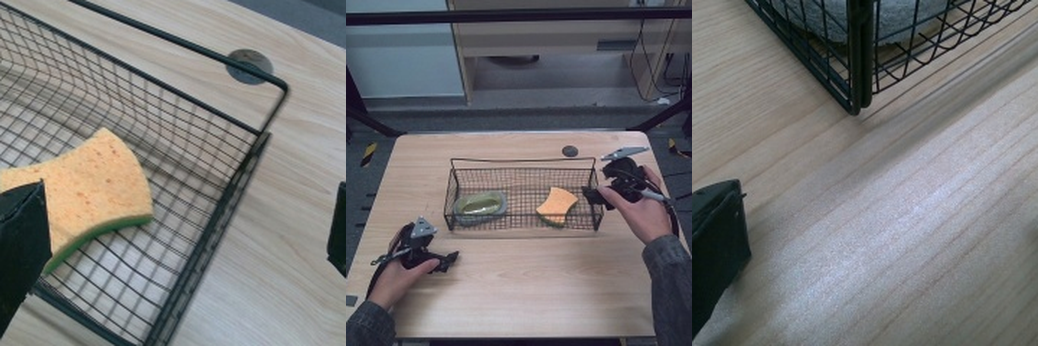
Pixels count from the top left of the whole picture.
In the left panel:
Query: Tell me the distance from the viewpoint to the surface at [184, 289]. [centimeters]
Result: 22.4cm.
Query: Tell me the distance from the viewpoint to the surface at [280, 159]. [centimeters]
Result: 28.6cm.
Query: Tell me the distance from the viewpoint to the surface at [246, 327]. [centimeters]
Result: 22.0cm.
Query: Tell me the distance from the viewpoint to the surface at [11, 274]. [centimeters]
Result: 7.1cm.
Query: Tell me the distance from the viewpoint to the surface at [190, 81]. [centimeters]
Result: 31.8cm.
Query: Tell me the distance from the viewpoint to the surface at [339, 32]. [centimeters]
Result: 127.0cm.
